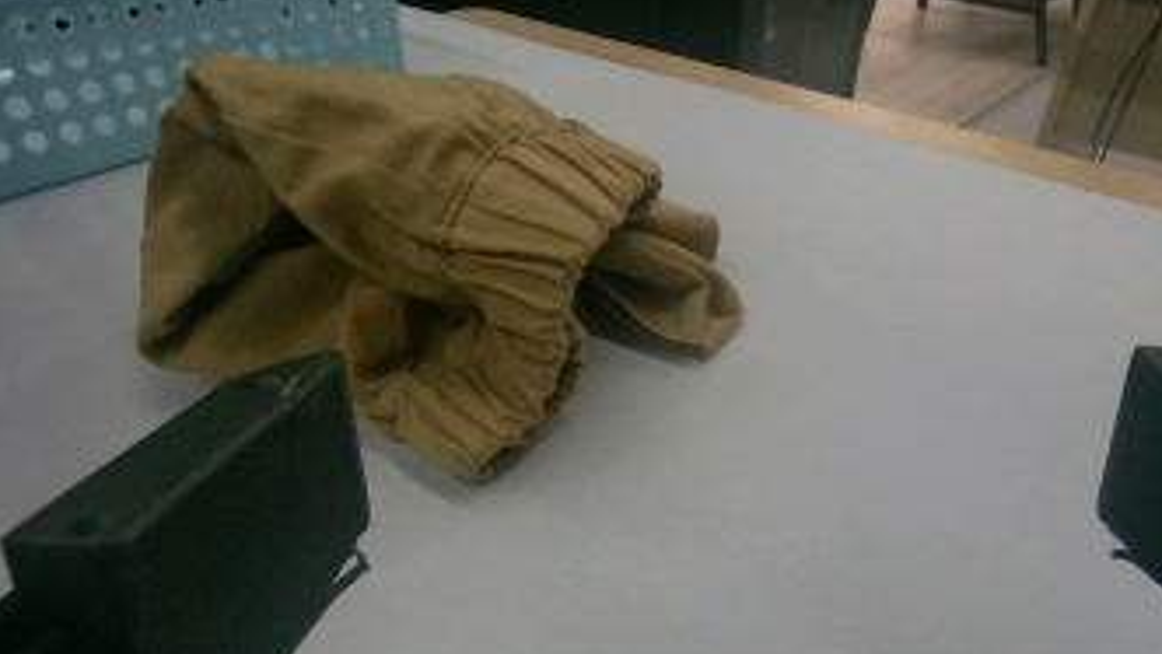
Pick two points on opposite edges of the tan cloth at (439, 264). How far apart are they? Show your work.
Actual size: about 16.3 cm
Edges: (156, 157), (653, 346)
Apparent size = sqrt((653 - 156)^2 + (346 - 157)^2) = 532 px
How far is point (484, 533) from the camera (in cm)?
20.6
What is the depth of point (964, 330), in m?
0.29
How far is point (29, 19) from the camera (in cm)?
32.6
